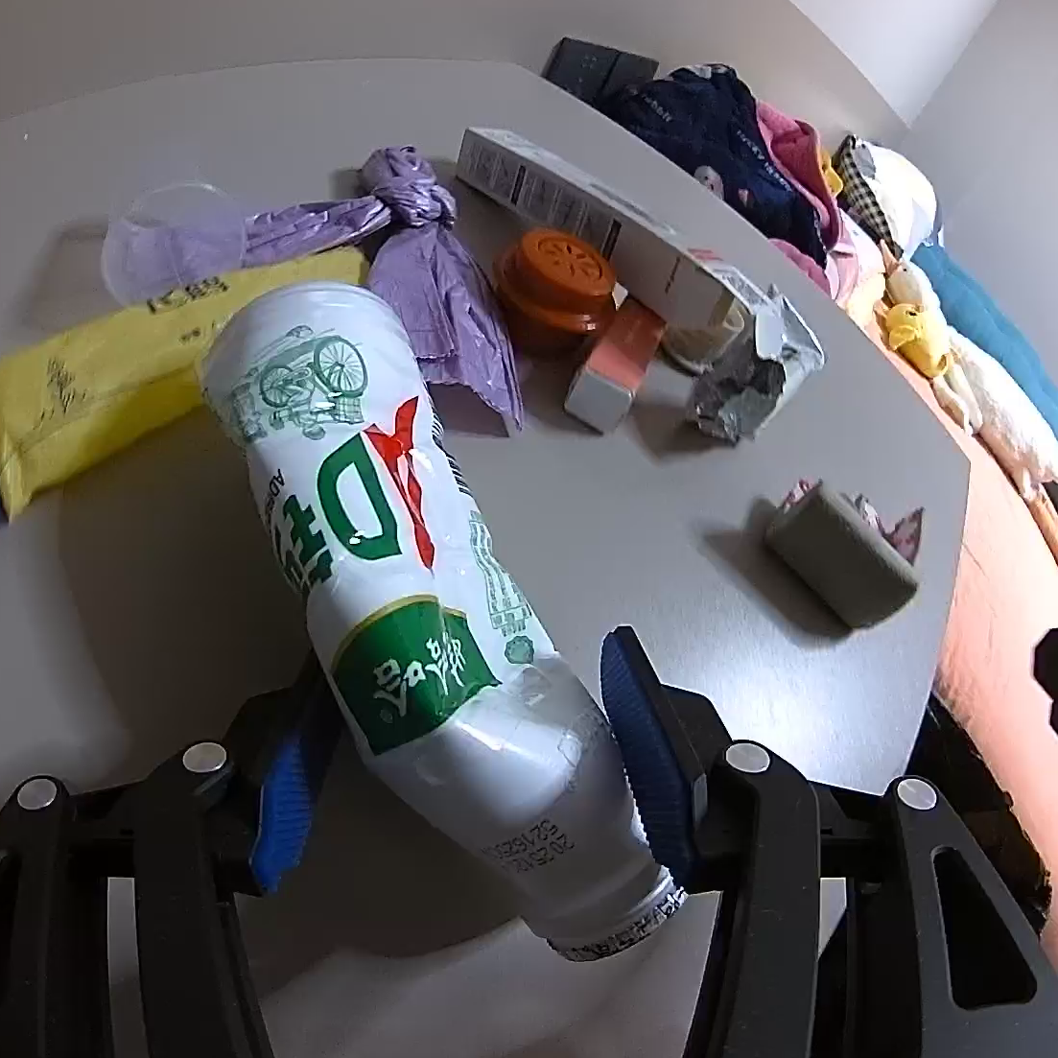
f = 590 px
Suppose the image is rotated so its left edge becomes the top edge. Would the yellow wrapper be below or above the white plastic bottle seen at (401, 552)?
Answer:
above
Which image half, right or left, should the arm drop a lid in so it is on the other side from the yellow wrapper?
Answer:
right
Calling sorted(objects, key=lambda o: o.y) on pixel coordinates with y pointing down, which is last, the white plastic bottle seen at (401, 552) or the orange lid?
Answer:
the white plastic bottle
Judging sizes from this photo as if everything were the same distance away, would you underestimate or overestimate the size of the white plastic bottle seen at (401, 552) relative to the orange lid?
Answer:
overestimate
